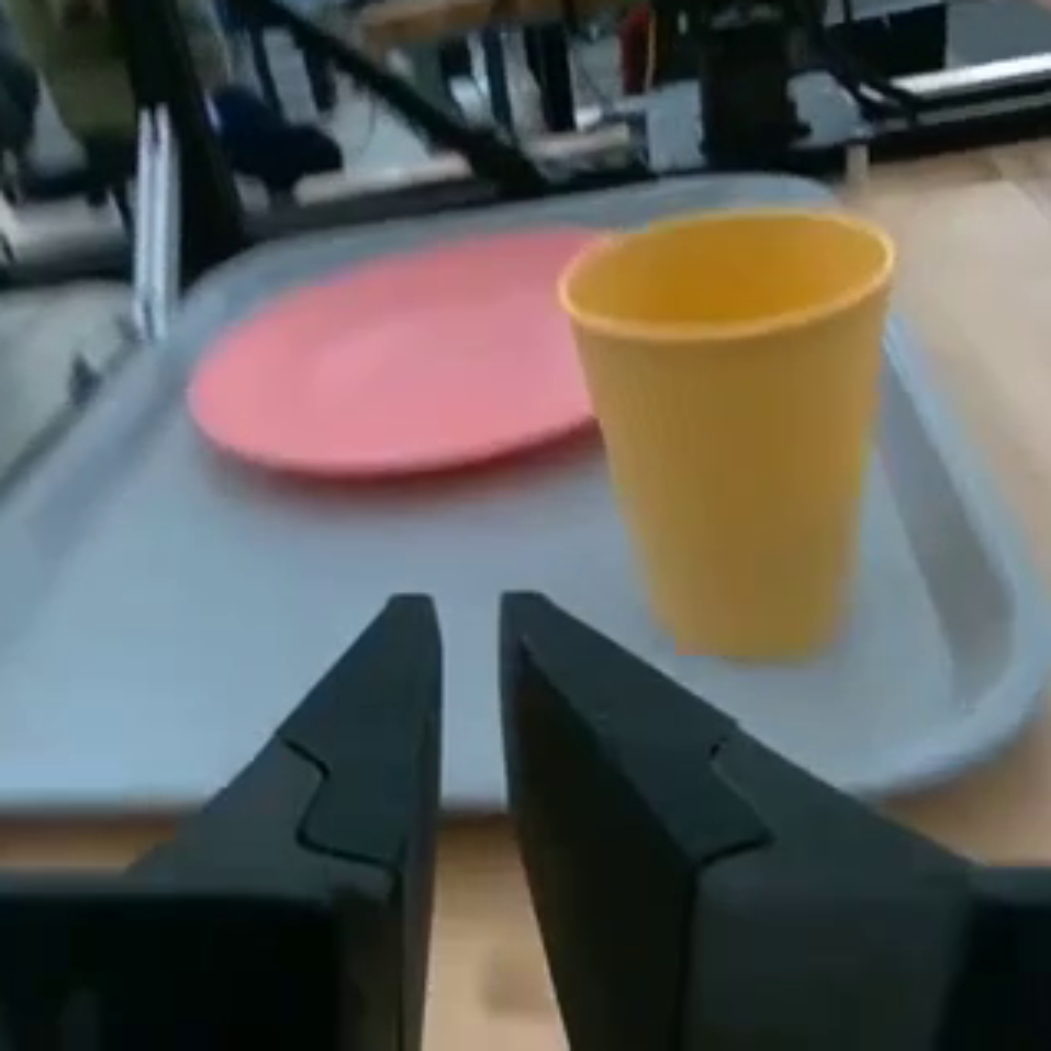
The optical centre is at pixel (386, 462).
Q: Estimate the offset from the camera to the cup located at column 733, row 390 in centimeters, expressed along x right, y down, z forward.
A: (8.0, -1.6, 24.7)
